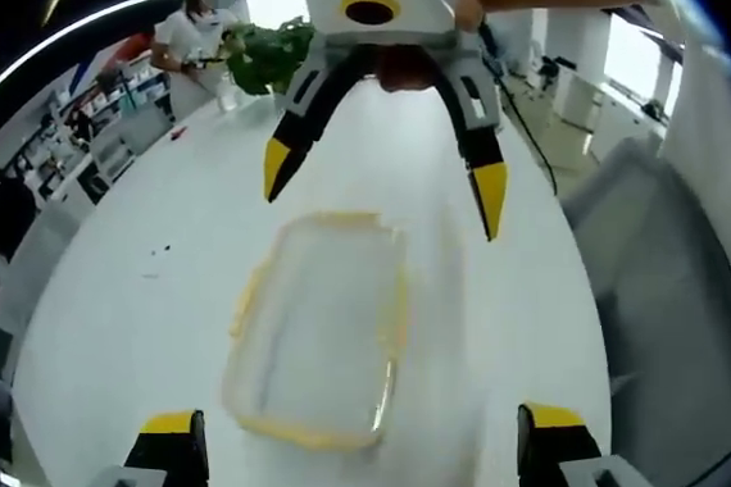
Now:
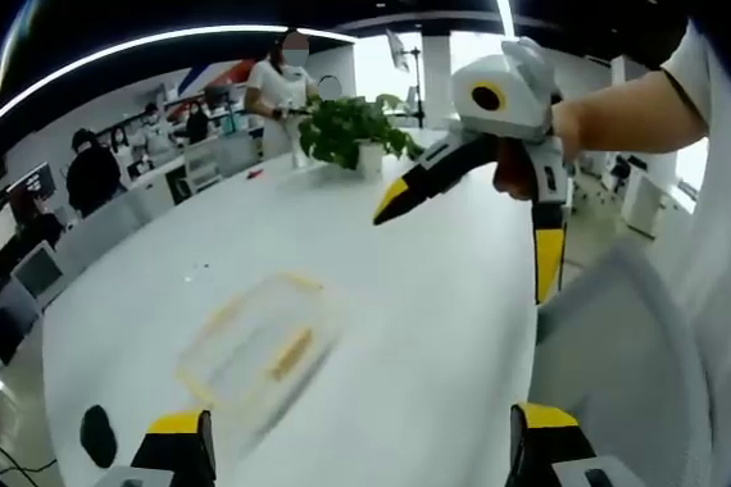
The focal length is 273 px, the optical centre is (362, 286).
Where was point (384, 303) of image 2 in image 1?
[422, 226]
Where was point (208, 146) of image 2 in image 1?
[114, 131]
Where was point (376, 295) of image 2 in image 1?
[409, 219]
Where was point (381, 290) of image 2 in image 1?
[411, 212]
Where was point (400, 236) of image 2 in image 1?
[393, 151]
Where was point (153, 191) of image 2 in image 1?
[69, 200]
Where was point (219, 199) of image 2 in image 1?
[148, 171]
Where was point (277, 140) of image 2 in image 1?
[189, 95]
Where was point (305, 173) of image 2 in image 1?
[236, 115]
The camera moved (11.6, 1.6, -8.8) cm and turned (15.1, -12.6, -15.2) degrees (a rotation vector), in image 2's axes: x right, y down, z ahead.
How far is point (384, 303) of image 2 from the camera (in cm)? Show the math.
In image 1: (422, 226)
Lens distortion: small
Without the rotation = (422, 226) rotated by (-15.1, 12.6, 15.2) degrees = (493, 324)
Shift in x = 493 − 384 = 109 px
Pixels from centre = 493 − 362 = 131 px
Depth = (focal length × move right − pixels from centre × move ahead) / shift = (273 × 11.6 − 131 × (-8.8)) / 109 = (3166.8 − (-1152.8)) / 109 = 4319.6 / 109 = 39.6 cm
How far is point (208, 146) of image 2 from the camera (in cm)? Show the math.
In image 1: (114, 131)
Lens distortion: too large to triangulate
Depth by eye ≈ 215.2 cm
